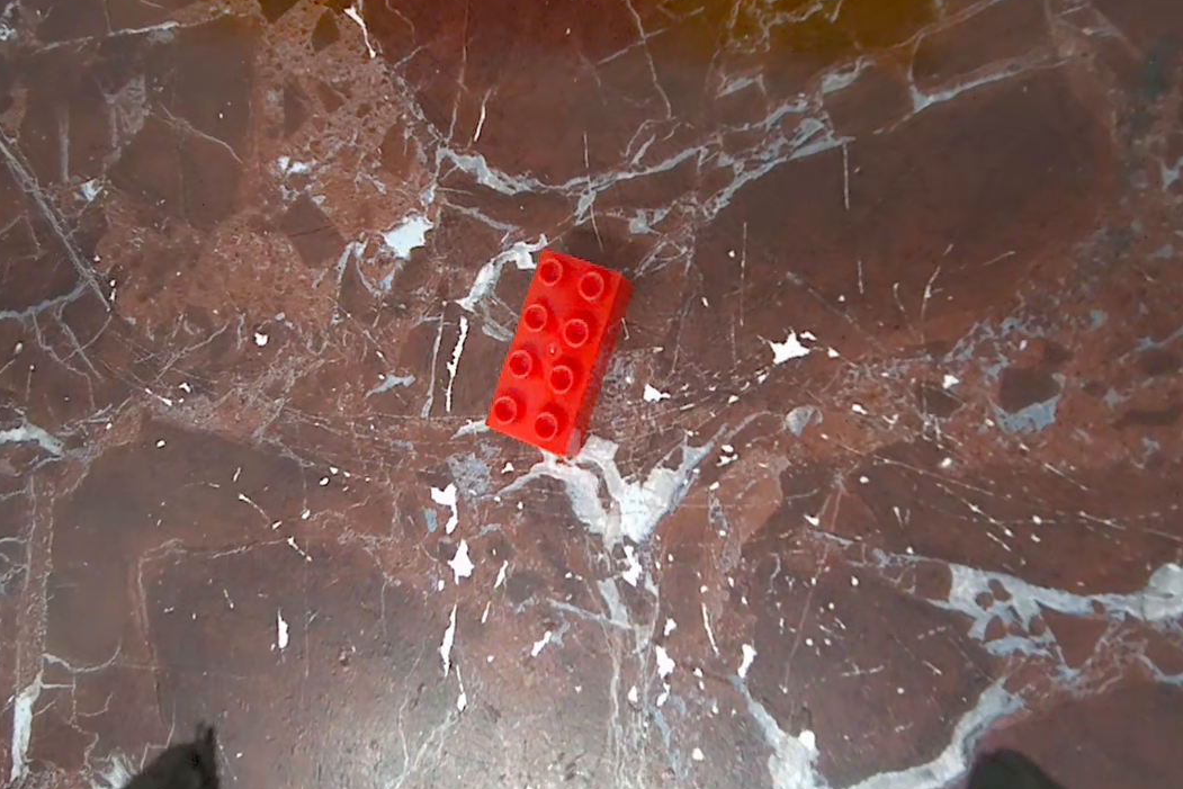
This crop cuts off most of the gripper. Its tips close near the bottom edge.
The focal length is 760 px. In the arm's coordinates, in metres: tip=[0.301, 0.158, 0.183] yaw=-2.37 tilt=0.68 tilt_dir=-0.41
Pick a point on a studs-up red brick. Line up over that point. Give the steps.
Studs-up red brick: at (574, 303)
Where the gripper would land: (733, 589)
Gap right in the picture: about -0.052 m
Gap up in the picture: about 0.091 m
Picture right, in the arm's axes = (cos(yaw), sin(yaw)) = (cos(-2.37), sin(-2.37)) = (-0.717, -0.697)
Picture up, in the arm's axes = (-sin(yaw), cos(yaw)) = (0.697, -0.717)
Move = gap right * picture right + gap up * picture up = -0.052 * (-0.717, -0.697) + 0.091 * (0.697, -0.717) = (0.101, -0.029) m
New position = tip + move = (0.301, 0.158) + (0.101, -0.029) = (0.402, 0.129) m
Distance to move = sqrt(0.101^2 + (-0.029)^2) = 0.105 m
Lined up to begin with (within 0.02 m)? 0.105 >= 0.02, so no
